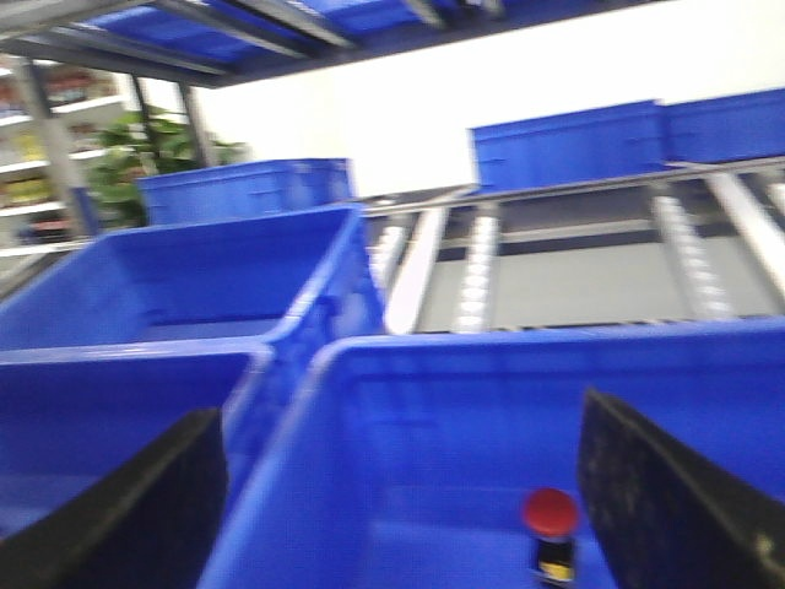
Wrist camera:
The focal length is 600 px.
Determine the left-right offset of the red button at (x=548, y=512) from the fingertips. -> 10.7 centimeters right.
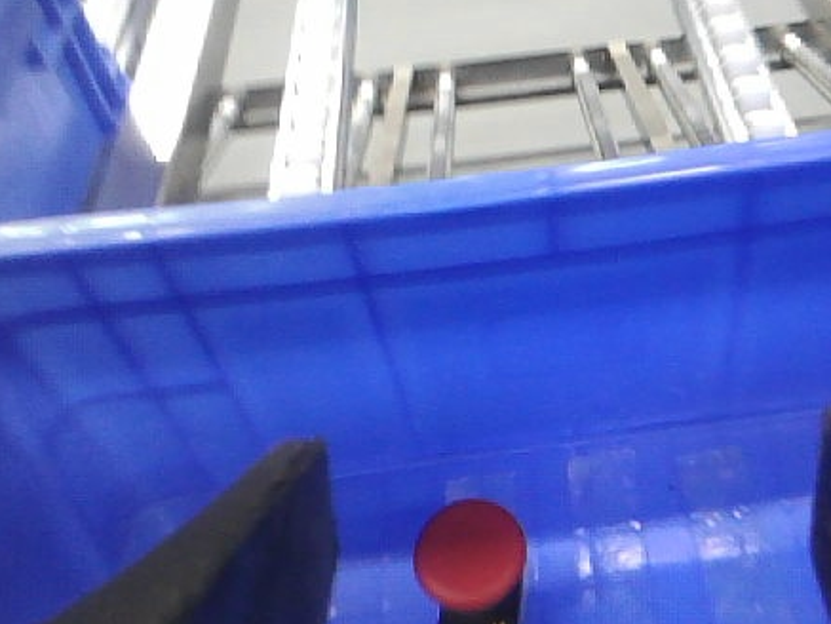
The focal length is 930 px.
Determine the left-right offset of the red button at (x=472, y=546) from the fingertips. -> 3.2 centimeters left.
